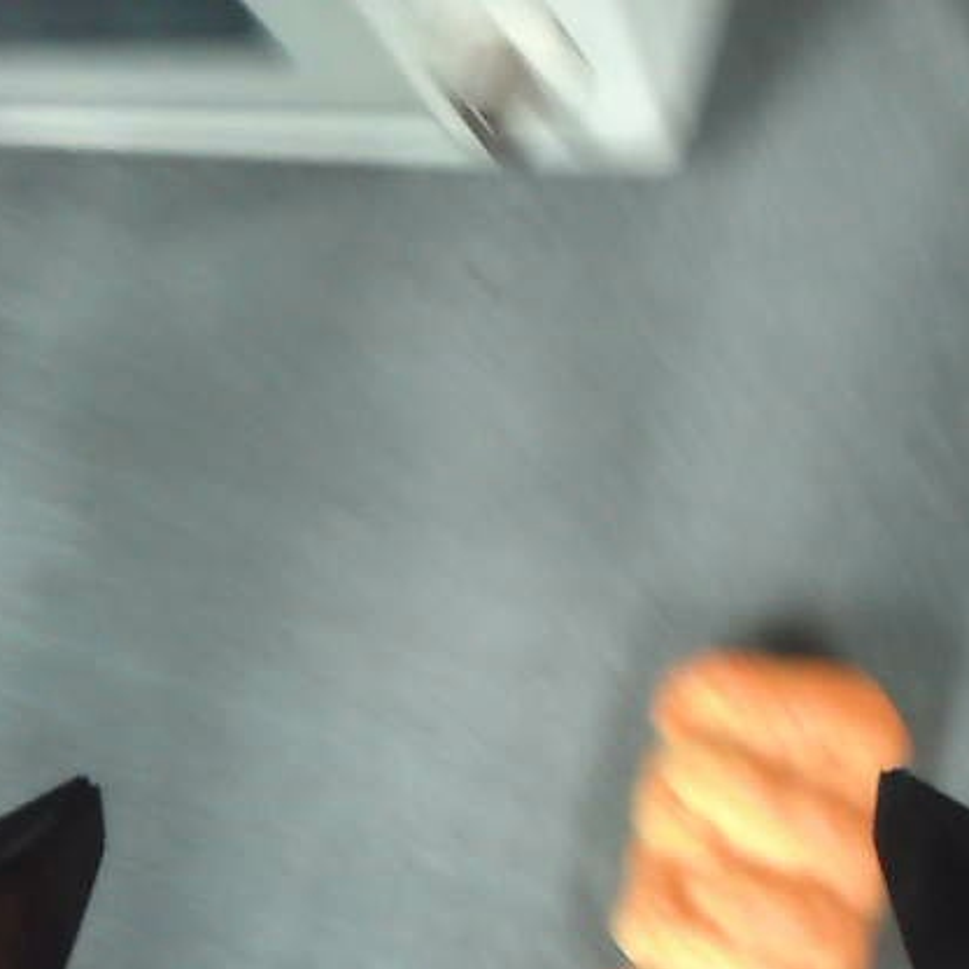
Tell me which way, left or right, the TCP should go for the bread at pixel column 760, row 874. Right
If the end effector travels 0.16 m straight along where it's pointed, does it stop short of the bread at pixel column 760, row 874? No
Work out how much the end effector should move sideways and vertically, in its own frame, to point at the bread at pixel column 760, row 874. Right 0.059 m / down 0.076 m
